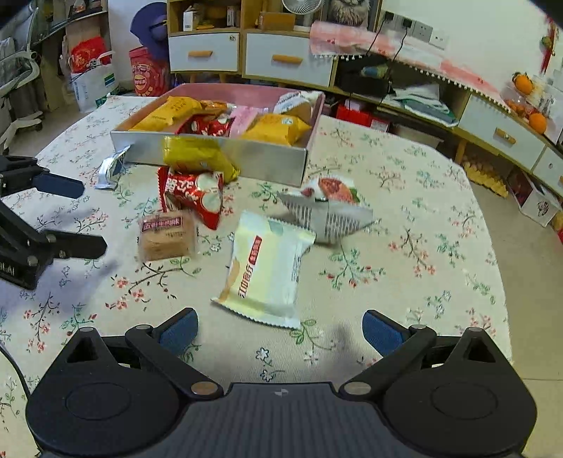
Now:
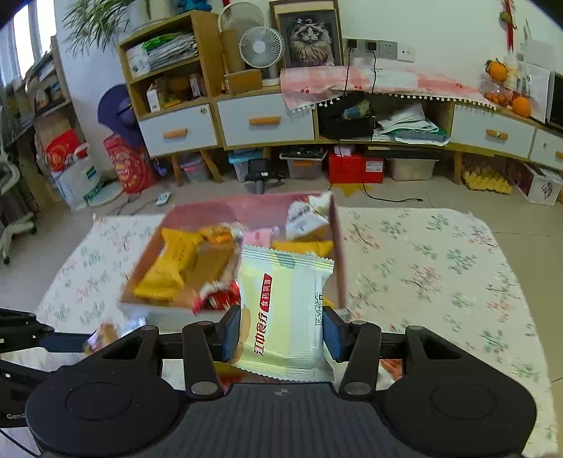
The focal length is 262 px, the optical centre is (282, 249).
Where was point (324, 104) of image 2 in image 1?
[346, 58]
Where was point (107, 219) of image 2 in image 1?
[119, 97]
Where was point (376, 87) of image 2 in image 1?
[399, 56]
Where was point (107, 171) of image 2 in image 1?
[125, 82]
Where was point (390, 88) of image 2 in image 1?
[411, 61]
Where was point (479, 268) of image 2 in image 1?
[446, 192]
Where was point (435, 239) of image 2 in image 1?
[408, 160]
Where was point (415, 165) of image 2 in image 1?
[419, 137]
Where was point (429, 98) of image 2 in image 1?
[447, 80]
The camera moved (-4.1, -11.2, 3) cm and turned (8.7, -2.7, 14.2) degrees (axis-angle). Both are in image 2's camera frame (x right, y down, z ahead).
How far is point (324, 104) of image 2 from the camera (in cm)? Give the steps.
Match in image 1: (346, 58)
Lens distortion: too large to triangulate
Depth by eye: about 82.5 cm
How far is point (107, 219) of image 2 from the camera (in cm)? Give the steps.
Match in image 1: (119, 97)
Lens distortion: too large to triangulate
Depth by eye: about 47.7 cm
